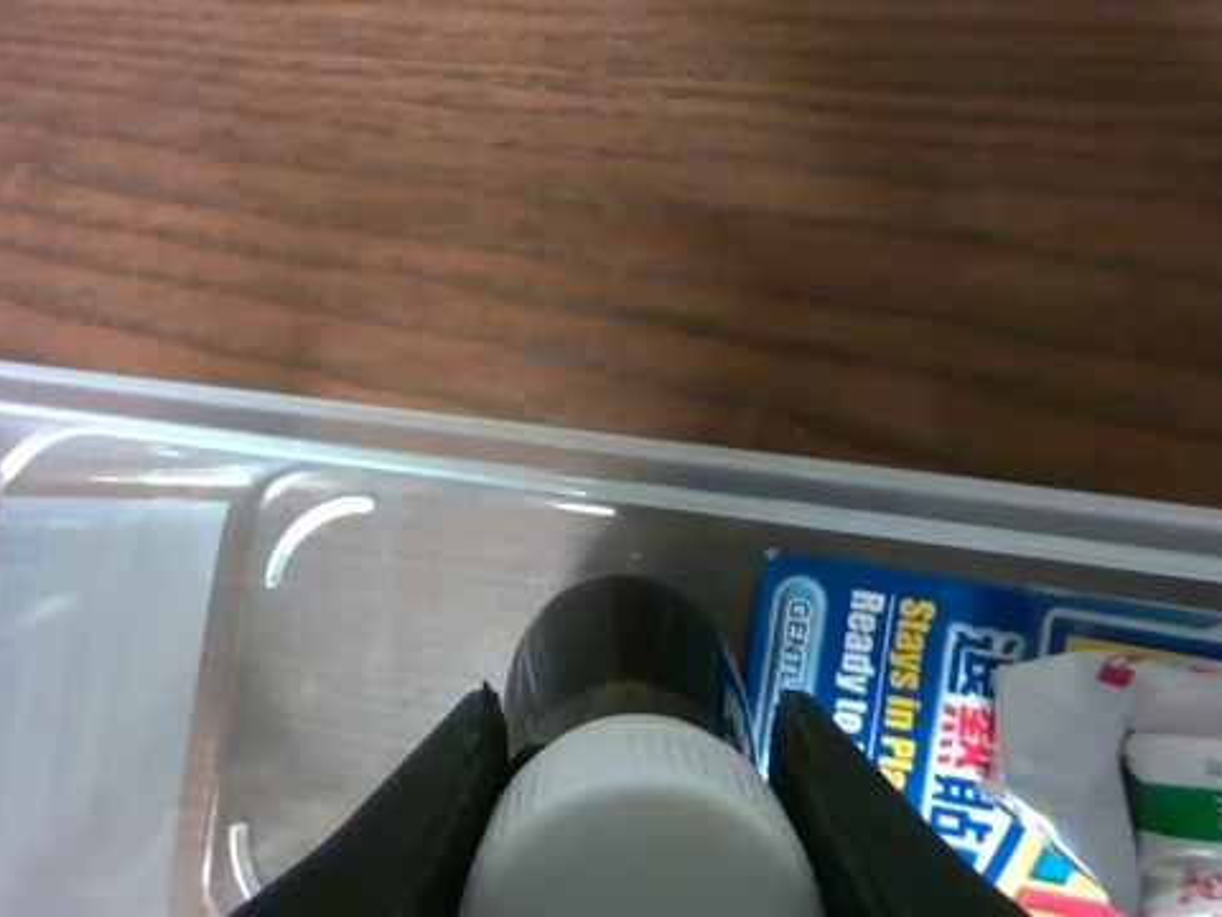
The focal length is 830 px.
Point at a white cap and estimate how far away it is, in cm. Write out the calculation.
Position in the image: (637, 826)
Endpoints: (492, 815), (785, 815)
Span in pixels = 785 − 492 = 293 px
Physical span ≈ 2.5 cm
Distance from the camera = focal length × physical span ÷ span in pixels = 830 × 2.5 ÷ 293 = 7.1 cm
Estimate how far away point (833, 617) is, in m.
0.142
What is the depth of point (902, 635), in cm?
14.1
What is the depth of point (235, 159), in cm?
19.9
